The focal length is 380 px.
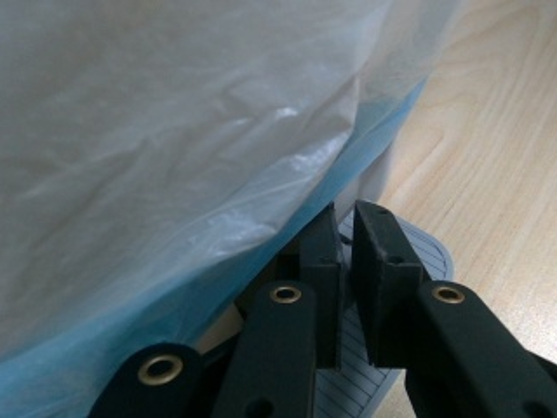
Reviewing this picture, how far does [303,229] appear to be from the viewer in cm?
9.1

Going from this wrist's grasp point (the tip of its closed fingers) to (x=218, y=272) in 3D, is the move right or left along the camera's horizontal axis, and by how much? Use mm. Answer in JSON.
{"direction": "left", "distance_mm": 31}

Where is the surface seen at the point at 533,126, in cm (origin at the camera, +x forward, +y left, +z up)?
(15.1, -10.8, 3.5)

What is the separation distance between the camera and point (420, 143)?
0.154 m

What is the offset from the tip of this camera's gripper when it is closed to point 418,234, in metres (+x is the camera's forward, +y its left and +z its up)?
(0.012, -0.028, -0.001)

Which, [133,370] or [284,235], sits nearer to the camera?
[133,370]

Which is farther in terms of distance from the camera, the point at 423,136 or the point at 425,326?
the point at 423,136

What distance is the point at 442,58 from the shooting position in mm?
188

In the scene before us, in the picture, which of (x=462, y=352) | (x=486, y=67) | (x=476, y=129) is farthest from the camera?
(x=486, y=67)

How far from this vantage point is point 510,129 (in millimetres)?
151

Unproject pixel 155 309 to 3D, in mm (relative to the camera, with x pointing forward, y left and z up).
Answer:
(74, 23, -19)

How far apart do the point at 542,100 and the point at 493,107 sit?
2.3cm

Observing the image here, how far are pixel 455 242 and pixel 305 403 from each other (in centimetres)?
9.8

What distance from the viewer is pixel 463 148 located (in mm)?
148

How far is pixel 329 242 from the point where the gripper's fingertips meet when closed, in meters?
0.031

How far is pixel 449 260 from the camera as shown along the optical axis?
11.9 cm

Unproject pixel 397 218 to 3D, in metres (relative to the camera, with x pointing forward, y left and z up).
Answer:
(0.132, -0.043, -0.003)

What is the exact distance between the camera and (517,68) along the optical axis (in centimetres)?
17.5

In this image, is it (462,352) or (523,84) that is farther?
(523,84)

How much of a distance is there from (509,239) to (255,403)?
0.112 metres

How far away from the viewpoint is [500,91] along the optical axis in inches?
6.56

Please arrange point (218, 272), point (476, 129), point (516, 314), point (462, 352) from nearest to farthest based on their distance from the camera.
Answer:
point (462, 352)
point (218, 272)
point (516, 314)
point (476, 129)

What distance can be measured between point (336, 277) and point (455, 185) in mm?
88

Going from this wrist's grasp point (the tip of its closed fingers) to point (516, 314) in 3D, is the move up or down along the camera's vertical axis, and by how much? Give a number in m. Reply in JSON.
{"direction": "down", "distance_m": 0.024}

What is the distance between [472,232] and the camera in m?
0.125
